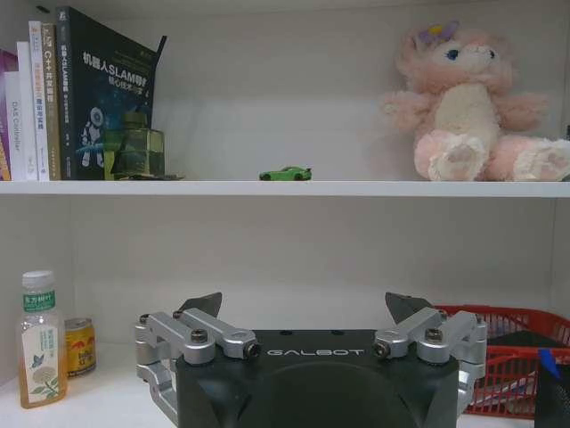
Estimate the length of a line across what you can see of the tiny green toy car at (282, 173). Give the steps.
Physical size ~ 8.1 cm
Endpoints: (259, 173), (311, 173)
Apparent size = 311 - 259 = 52 px
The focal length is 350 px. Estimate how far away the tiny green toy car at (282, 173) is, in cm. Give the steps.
Distance from the camera = focal length * physical size / apparent size = 350 * 8.1 / 52 = 54.5 cm
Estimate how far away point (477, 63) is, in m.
0.525
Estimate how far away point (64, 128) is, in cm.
53.0
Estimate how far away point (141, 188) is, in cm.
46.7
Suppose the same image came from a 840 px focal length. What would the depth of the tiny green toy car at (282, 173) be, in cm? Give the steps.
Distance from the camera = focal length * physical size / apparent size = 840 * 8.1 / 52 = 130.8 cm
